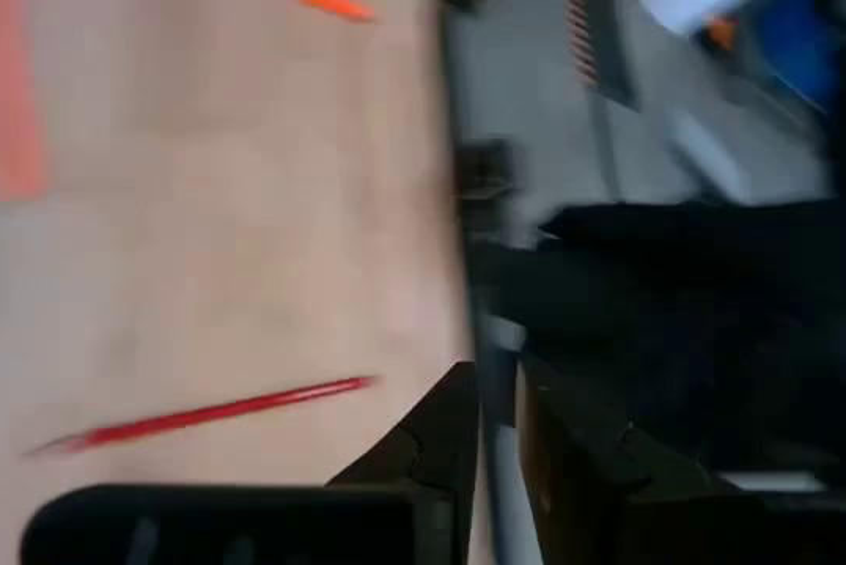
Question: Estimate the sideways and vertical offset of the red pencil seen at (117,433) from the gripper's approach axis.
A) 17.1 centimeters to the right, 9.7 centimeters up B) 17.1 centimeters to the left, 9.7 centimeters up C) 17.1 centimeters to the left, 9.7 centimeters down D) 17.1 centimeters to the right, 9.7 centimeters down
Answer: C

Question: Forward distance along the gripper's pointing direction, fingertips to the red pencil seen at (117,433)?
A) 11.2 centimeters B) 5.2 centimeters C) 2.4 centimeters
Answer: A

